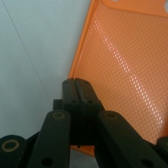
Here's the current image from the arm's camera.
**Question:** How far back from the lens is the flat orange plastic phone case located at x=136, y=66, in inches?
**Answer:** ~4.6 inches

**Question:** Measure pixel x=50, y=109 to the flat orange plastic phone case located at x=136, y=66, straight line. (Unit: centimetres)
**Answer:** ~7.1 centimetres

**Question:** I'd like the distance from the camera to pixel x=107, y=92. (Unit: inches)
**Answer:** ~4.5 inches

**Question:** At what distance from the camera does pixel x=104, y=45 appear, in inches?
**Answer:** ~4.7 inches

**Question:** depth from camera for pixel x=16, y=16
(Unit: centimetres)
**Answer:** ~12.7 centimetres

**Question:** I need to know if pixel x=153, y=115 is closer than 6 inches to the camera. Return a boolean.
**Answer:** True

